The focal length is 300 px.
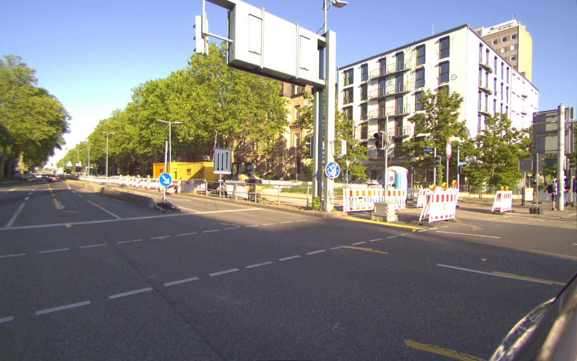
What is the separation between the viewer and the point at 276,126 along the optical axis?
40035 millimetres

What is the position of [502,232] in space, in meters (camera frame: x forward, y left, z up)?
(8.15, -5.95, -1.47)

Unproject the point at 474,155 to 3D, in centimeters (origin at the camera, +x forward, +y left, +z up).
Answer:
(3495, -2218, 236)

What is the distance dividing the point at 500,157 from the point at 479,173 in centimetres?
323

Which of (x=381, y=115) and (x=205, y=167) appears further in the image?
(x=381, y=115)

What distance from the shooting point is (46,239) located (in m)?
7.10

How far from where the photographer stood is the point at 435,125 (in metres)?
29.7

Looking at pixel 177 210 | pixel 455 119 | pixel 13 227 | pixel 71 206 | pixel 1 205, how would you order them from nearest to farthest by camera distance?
pixel 13 227 → pixel 177 210 → pixel 71 206 → pixel 1 205 → pixel 455 119

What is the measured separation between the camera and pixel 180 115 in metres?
44.3

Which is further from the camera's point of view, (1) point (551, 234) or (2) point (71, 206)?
(2) point (71, 206)

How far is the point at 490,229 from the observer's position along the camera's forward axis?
8.91 m

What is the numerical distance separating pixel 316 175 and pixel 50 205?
1334 cm

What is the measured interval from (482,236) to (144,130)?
58428mm

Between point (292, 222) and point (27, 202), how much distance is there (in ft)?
52.7

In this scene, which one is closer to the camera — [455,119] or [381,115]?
[455,119]

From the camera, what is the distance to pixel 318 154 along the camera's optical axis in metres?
12.3

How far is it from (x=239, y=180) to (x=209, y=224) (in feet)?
26.6

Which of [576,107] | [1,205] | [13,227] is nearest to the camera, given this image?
[13,227]

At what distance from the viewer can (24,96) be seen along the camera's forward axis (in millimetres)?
49540

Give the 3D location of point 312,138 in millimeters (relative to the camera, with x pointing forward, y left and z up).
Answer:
(12524, -1190, 1555)

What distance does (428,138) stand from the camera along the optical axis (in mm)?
29669

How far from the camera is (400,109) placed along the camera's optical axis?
43.0m

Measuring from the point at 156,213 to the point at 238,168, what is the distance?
9.27 metres
